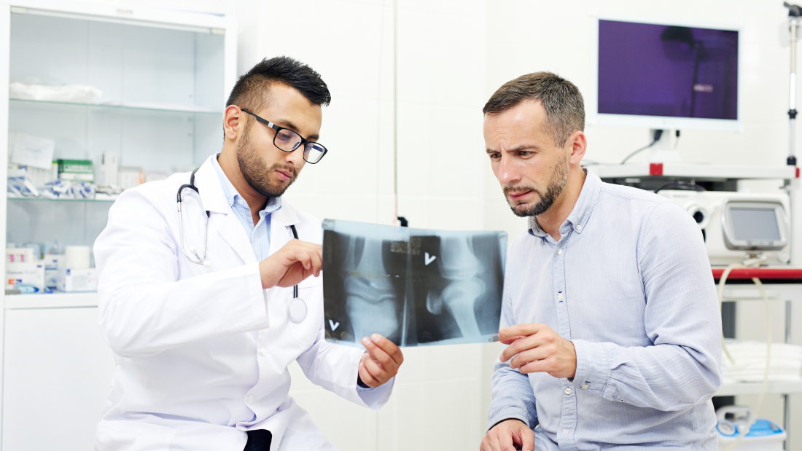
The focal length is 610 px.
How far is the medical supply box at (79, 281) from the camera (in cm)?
220.9
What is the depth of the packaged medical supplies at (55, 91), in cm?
223.4
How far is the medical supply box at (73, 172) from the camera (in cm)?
229.7
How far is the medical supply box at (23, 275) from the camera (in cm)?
211.9
